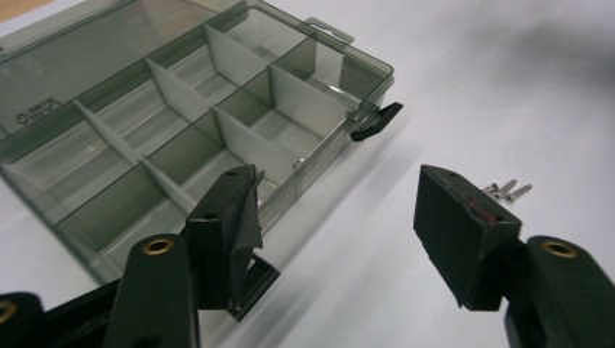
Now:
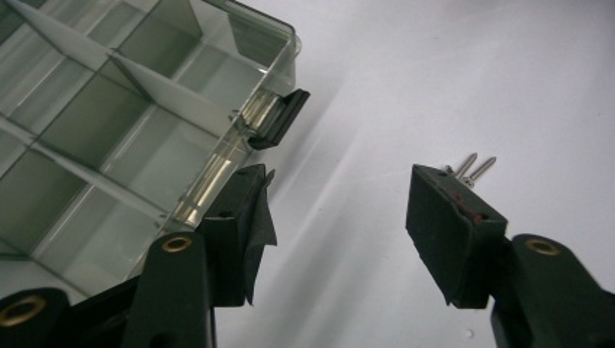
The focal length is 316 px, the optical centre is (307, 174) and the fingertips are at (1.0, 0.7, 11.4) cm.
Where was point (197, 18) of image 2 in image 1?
[316, 58]
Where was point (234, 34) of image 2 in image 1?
[341, 71]
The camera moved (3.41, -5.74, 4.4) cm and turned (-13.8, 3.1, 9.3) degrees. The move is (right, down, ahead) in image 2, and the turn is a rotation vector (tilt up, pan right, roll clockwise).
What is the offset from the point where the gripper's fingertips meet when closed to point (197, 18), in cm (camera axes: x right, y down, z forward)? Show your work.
In image 1: (316, 58)
Lens distortion: small
With the camera's turn undone = (316, 58) rotated by (13.8, -3.1, -9.3) degrees = (271, -37)
Disparity in x = 271 − 197 = 74 px
Pixels from centre = 271 − 307 = -36 px
Depth = (focal length × move right − pixels from centre × move ahead) ÷ disparity = (316 × 3.41 − (-36) × 4.4) ÷ 74 = (1077.56 − (-158.4)) ÷ 74 = 1235.96 ÷ 74 = 16.7 cm
Right of the camera = (x − centre x) × depth ÷ focal length = (197 − 307) × 16.7 ÷ 316 = -5.8 cm
Down from the camera = (y − centre y) × depth ÷ focal length = (18 − 174) × 16.7 ÷ 316 = -8.2 cm
Offset = (right, down, depth) − fingertips = (-5.8, -8.2, 16.7) − (1.0, 0.7, 11.4) = (-6.8, -8.9, 5.3) cm
Would the fingertips close on that exact spot? no
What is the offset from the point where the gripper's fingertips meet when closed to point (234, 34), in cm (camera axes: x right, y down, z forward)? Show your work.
In image 1: (341, 71)
Lens distortion: small
With the camera's turn undone = (341, 71) rotated by (13.8, -3.1, -9.3) degrees = (301, -25)
Disparity in x = 301 − 234 = 67 px
Pixels from centre = 301 − 307 = -6 px
Depth = (focal length × move right − pixels from centre × move ahead) ÷ disparity = (316 × 3.41 − (-6) × 4.4) ÷ 67 = (1077.56 − (-26.4)) ÷ 67 = 1103.96 ÷ 67 = 16.5 cm
Right of the camera = (x − centre x) × depth ÷ focal length = (234 − 307) × 16.5 ÷ 316 = -3.8 cm
Down from the camera = (y − centre y) × depth ÷ focal length = (34 − 174) × 16.5 ÷ 316 = -7.3 cm
Offset = (right, down, depth) − fingertips = (-3.8, -7.3, 16.5) − (1.0, 0.7, 11.4) = (-4.8, -8.0, 5.1) cm
Would the fingertips close on that exact spot? no
